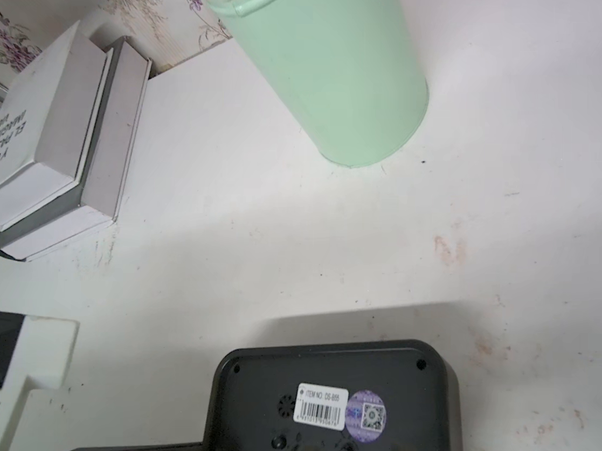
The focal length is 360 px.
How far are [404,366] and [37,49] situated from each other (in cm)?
69.4

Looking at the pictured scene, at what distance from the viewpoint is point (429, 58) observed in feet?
1.01

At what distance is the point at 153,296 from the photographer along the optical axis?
1.201ft

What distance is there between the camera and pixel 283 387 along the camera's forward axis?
0.21m

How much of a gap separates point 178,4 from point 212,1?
1.205ft

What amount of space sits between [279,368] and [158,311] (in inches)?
7.10

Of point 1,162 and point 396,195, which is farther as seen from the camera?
point 1,162

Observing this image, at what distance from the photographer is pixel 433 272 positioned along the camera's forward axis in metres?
0.23

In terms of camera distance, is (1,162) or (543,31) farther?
(1,162)

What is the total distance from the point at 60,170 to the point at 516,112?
451 mm

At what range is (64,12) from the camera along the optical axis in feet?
1.85

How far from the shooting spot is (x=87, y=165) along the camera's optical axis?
45.6 cm

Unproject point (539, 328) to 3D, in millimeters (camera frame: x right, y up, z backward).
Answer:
(132, -53, -180)

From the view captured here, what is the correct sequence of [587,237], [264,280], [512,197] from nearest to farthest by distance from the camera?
[587,237] < [512,197] < [264,280]

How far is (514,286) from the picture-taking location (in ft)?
0.64

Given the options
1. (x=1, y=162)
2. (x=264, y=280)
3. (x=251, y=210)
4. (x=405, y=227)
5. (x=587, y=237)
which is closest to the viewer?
(x=587, y=237)

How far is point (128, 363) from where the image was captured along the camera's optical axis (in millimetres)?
346

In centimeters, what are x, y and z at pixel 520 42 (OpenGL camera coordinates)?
(16.8, 12.9, -26.6)

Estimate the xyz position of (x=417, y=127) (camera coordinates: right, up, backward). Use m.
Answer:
(0.093, 0.071, -0.283)

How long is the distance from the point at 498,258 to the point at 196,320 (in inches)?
9.65

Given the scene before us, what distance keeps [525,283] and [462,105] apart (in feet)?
0.46

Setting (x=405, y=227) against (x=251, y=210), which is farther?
(x=251, y=210)

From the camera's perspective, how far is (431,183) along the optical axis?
0.26m
